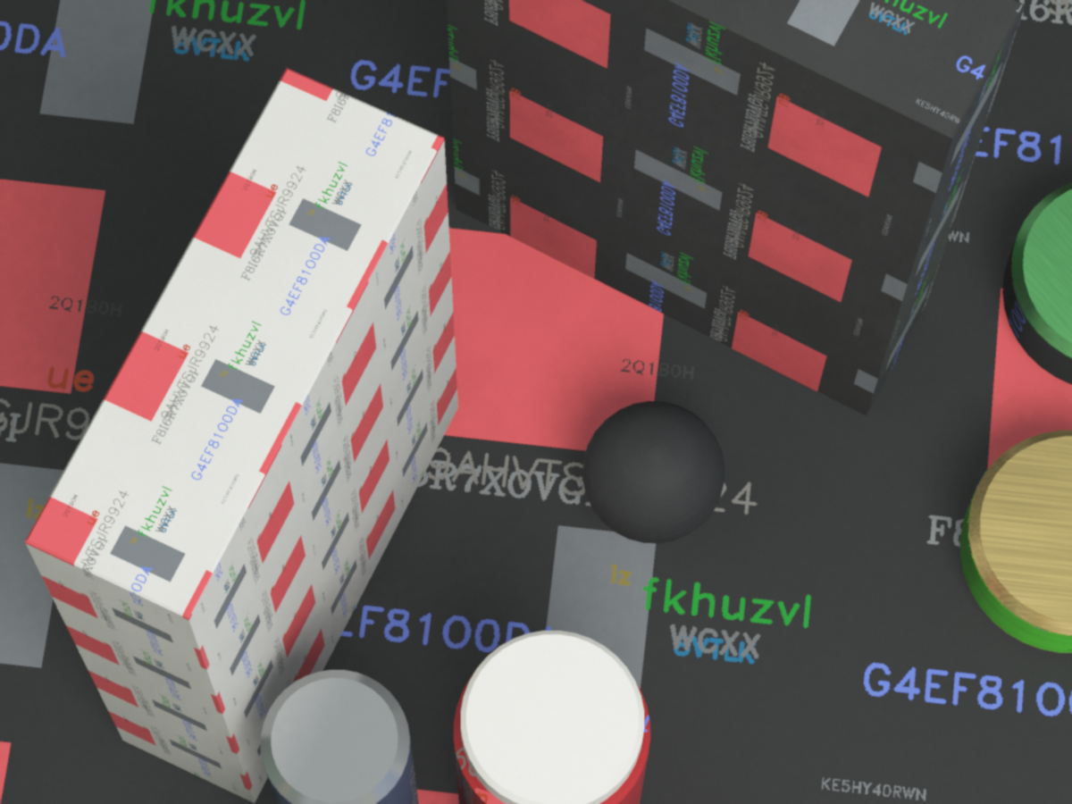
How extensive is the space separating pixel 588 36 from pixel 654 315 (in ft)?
0.751

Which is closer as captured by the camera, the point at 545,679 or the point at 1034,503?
the point at 545,679

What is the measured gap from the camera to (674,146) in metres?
1.197

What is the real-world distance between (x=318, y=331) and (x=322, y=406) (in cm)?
3.5

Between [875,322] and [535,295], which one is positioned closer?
[875,322]

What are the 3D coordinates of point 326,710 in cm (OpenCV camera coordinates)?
(-7.4, 11.0, 116.3)

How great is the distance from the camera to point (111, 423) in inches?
41.29

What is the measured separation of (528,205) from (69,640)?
254 millimetres

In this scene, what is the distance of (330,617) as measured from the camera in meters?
1.271

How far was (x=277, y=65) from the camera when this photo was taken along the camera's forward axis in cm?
139.2

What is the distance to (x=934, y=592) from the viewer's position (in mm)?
1318

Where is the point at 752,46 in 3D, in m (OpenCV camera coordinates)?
(0.072, -0.118, 1.090)

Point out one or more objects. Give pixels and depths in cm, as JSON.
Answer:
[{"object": "jar", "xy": [551, 725], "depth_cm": 115.1}, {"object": "box", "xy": [261, 433], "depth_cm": 104.8}]

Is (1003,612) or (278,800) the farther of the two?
(1003,612)

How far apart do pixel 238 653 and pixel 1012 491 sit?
1.114 feet

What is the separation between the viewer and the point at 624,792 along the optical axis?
1162 mm

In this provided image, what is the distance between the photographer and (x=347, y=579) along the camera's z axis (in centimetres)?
126.8

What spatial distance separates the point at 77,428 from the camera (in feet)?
4.391
